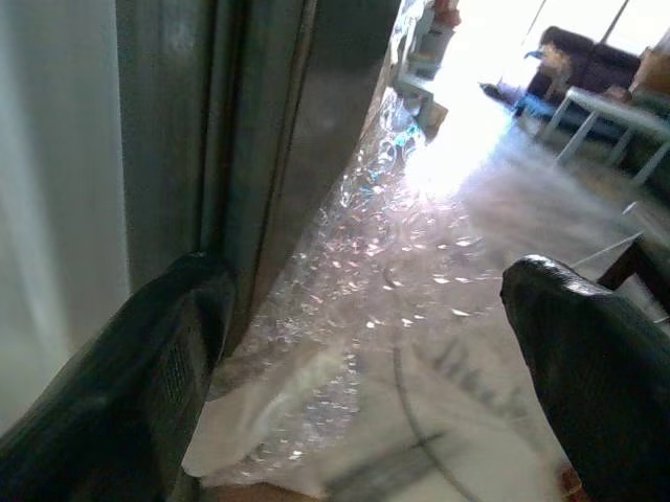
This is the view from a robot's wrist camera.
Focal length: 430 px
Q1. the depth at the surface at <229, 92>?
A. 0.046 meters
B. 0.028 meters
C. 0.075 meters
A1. C

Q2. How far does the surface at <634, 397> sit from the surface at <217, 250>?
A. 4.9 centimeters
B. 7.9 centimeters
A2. B

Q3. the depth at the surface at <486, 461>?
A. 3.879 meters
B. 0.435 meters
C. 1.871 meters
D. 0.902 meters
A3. D

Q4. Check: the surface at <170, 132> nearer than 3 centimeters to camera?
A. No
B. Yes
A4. A

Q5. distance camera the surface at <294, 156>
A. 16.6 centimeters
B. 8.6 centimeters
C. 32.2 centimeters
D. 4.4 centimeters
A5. B

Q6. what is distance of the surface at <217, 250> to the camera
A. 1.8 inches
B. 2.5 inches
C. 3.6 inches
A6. C

